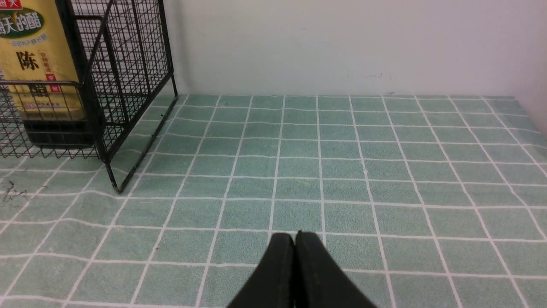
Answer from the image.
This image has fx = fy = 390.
Check whether the distance from the camera to the point at (147,34) exceeds 20 centimetres.
A: No
B: Yes
B
How far back from the lens is the point at (435,129)?
A: 23.2 centimetres
B: 33.4 centimetres
C: 48.0 centimetres
D: 16.1 centimetres
C
Where along the depth axis is the point at (271,101), counting from the camera?
A: 55.6 centimetres
B: 92.5 centimetres
A
Nearer to camera: the point at (221,253), or the point at (134,19)?
A: the point at (134,19)
B: the point at (221,253)
B
